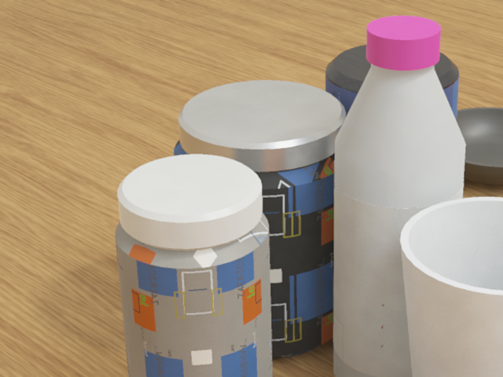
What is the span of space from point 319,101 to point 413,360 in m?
0.141

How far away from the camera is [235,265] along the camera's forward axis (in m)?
0.423

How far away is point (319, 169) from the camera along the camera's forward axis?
1.675 ft

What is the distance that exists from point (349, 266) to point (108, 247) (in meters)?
0.200

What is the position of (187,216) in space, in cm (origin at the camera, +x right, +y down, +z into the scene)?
(-2.3, 1.0, 41.2)

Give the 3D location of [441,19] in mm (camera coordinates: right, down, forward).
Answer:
(166, -148, 991)

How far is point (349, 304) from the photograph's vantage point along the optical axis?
1.654 ft

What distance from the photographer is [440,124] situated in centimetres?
46.6

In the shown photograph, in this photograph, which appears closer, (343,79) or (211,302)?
(211,302)

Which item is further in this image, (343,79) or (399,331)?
(343,79)

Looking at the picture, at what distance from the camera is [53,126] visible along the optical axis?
808mm

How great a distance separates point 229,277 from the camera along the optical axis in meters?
0.423

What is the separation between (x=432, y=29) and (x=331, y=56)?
1.503ft

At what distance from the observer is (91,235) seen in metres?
0.665

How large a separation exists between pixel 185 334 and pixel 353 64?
191 millimetres

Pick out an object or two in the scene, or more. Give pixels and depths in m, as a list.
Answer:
- jar (194, 269): 0.418 m

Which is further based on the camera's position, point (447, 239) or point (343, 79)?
point (343, 79)

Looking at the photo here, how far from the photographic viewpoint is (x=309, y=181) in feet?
1.659
